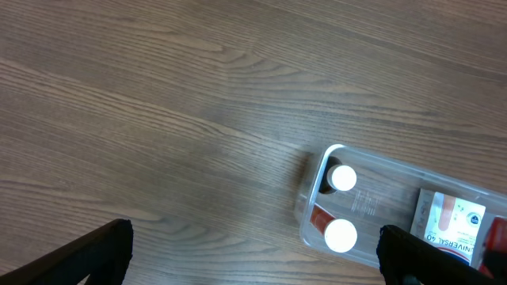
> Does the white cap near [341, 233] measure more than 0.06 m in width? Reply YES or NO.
NO.
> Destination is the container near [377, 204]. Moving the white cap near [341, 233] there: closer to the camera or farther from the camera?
Farther.
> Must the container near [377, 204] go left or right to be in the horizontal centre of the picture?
Left.
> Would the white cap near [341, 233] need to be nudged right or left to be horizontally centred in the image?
Left.
